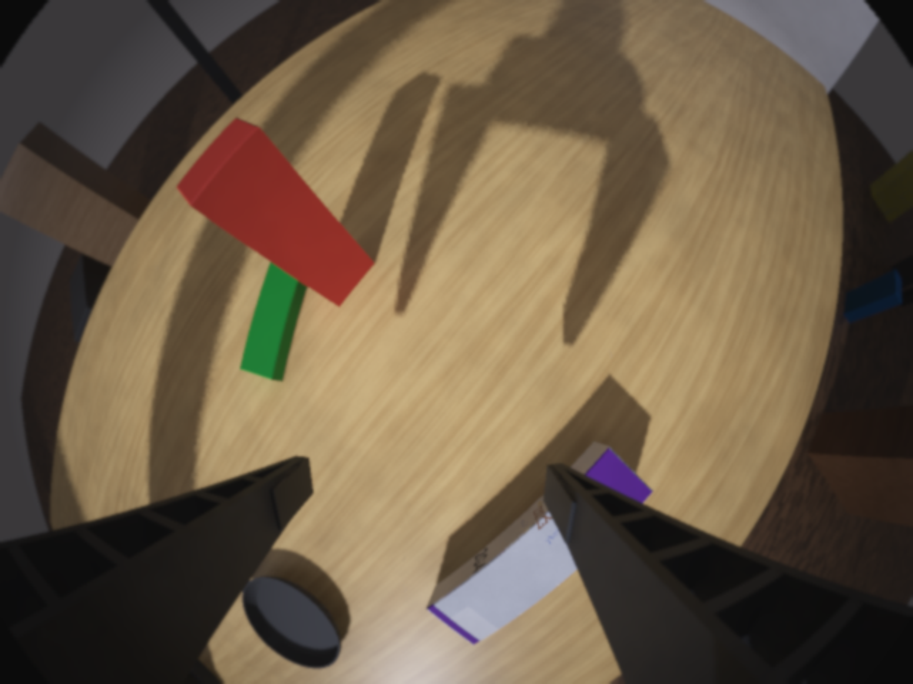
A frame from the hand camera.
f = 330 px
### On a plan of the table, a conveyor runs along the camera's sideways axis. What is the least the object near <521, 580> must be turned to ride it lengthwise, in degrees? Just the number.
45

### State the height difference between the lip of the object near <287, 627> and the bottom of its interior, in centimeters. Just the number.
1.1

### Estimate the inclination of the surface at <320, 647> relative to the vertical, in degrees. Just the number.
88

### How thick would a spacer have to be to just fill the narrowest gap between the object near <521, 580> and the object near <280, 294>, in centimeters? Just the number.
15.5

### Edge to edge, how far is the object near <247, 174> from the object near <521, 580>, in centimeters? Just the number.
16.0

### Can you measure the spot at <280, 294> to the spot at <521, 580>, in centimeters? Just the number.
21.3

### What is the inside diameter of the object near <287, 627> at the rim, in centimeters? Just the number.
7.9

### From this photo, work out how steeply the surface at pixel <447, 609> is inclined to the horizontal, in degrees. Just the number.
0

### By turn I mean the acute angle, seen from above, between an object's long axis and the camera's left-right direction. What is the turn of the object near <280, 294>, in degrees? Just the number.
78

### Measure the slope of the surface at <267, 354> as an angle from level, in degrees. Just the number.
1

